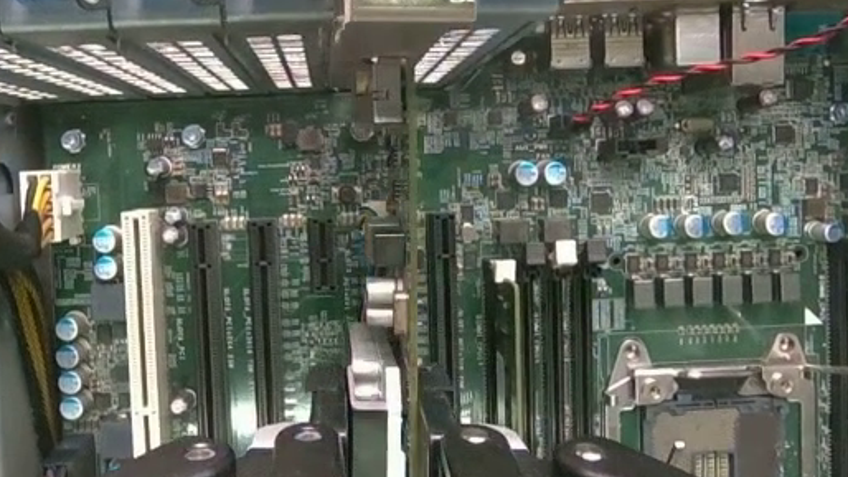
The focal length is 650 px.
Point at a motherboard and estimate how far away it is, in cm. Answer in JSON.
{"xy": [626, 271], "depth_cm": 22.9}
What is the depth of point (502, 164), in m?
0.227
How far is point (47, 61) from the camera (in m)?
0.145
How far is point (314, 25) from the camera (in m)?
0.124
